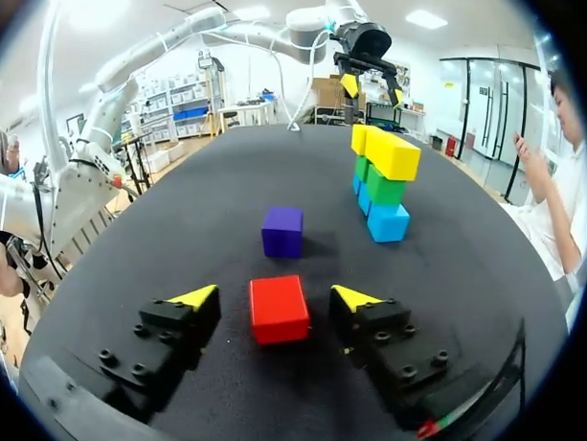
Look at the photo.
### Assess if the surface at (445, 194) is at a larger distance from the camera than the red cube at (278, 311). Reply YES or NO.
YES

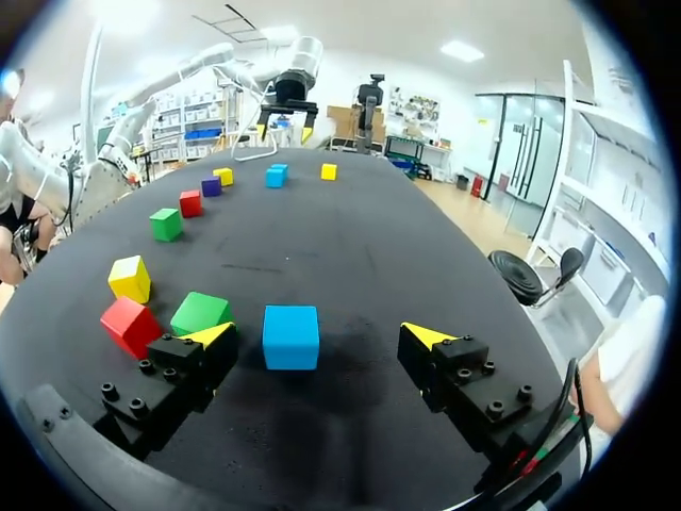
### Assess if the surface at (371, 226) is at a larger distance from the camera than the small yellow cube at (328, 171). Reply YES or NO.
NO

